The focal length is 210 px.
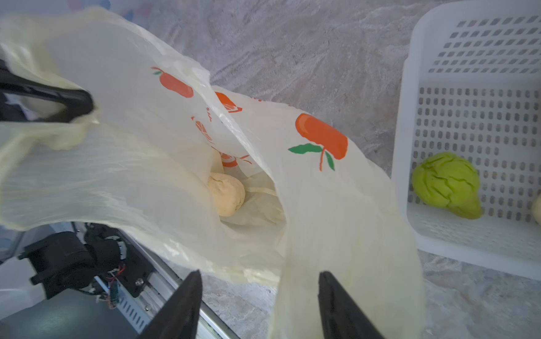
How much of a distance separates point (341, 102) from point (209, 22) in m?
0.331

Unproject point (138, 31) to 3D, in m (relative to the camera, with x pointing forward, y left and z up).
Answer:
(0.150, 0.099, 0.096)

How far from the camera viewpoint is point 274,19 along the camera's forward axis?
1.349ft

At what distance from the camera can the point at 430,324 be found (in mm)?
313

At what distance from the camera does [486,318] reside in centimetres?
30.0

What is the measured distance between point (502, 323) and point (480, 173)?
18.8 cm

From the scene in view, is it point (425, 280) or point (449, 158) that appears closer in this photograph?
point (449, 158)

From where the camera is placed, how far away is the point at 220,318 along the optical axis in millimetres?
384

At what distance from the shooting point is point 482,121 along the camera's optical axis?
31.6cm

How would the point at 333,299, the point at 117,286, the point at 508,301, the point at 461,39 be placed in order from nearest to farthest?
the point at 333,299 → the point at 461,39 → the point at 508,301 → the point at 117,286

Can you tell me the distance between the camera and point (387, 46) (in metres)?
0.361

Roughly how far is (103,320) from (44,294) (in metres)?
0.162

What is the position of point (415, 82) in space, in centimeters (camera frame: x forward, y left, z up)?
(25.2, -17.3, 9.7)

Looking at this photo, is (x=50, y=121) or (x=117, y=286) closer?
(x=50, y=121)

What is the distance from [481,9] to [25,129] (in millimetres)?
439

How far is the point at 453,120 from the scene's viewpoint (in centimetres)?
32.4

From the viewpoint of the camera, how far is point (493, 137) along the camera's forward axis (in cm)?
31.1
